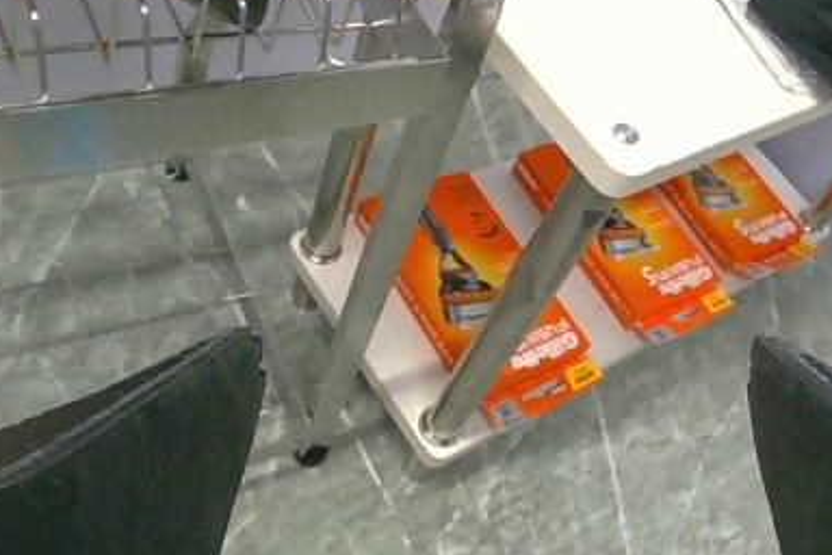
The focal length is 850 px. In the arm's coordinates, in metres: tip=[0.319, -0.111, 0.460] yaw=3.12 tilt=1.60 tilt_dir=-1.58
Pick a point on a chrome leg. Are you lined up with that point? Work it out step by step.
Chrome leg: at (579, 211)
Spot straight below the gripper: below the image
Offset right in the image ≈ 0.074 m
Offset up in the image ≈ 0.181 m
Image right, in the arm's axes = (cos(yaw), sin(yaw)) = (cos(3.12), sin(3.12)) = (-1.000, 0.022)
Image up, in the arm's axes = (-sin(yaw), cos(yaw)) = (-0.022, -1.000)
Move = offset right * image right + offset up * image up = 0.074 * (-1.000, 0.022) + 0.181 * (-0.022, -1.000) = (-0.078, -0.179) m
New position = tip + move = (0.319, -0.111) + (-0.078, -0.179) = (0.241, -0.290) m
Length of the move = sqrt((-0.078)^2 + (-0.179)^2) = 0.195 m
Lined up (within 0.02 m)? 0.195 >= 0.02, so no
